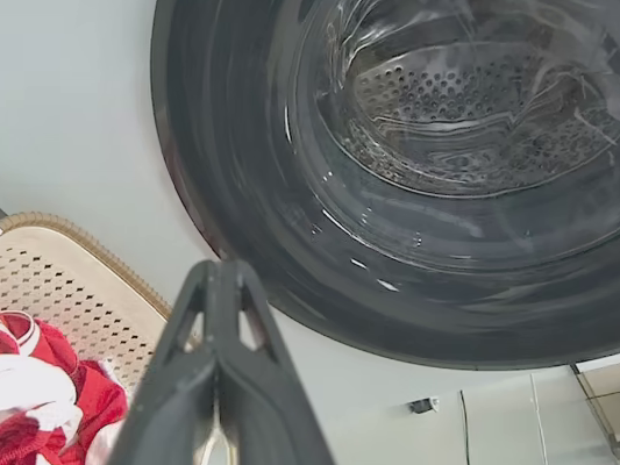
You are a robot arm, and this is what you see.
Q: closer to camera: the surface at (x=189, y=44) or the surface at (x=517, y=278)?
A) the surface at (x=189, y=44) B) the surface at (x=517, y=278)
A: A) the surface at (x=189, y=44)
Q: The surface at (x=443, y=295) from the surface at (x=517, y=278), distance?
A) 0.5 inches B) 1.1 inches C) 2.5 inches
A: C) 2.5 inches
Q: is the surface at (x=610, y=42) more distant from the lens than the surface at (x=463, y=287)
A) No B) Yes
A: A) No
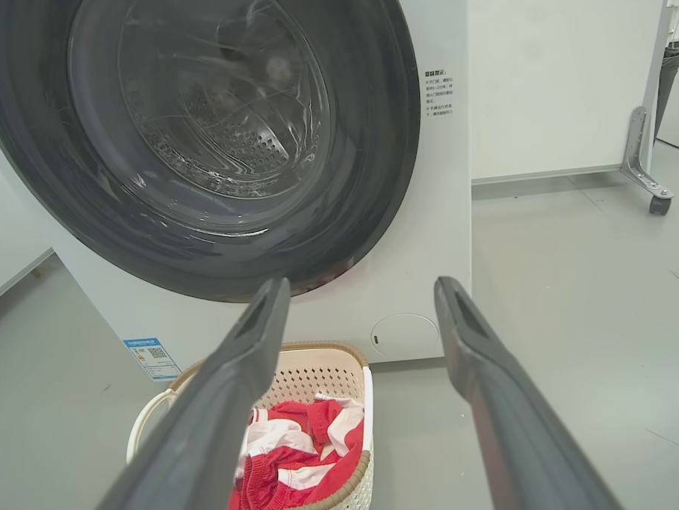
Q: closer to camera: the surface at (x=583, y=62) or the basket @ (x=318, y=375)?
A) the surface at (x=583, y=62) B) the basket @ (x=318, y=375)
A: B) the basket @ (x=318, y=375)
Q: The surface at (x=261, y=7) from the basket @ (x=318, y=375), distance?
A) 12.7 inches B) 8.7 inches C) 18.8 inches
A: C) 18.8 inches
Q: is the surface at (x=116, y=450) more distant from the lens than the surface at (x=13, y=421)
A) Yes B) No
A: B) No
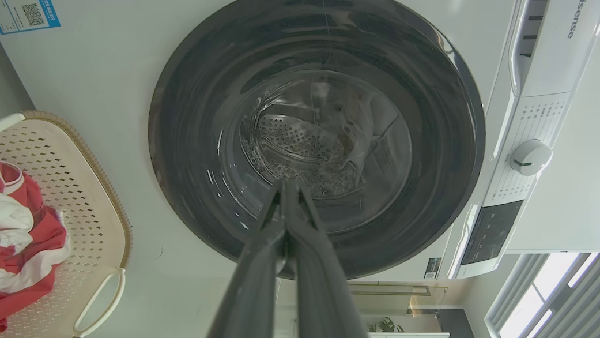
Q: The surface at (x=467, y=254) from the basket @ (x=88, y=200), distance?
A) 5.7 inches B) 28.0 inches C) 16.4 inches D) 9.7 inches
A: B) 28.0 inches
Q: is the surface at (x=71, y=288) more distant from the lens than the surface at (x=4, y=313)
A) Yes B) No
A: A) Yes
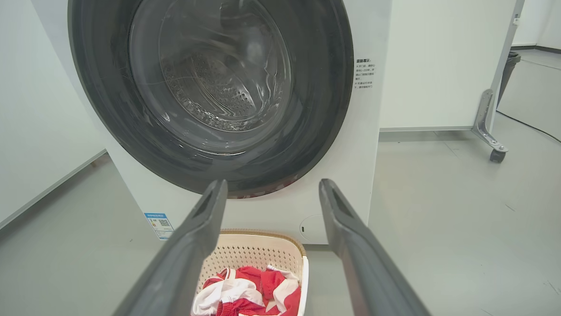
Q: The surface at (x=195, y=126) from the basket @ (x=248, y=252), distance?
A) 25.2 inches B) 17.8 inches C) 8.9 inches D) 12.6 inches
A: D) 12.6 inches
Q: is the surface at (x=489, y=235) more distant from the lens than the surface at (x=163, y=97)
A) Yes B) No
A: A) Yes
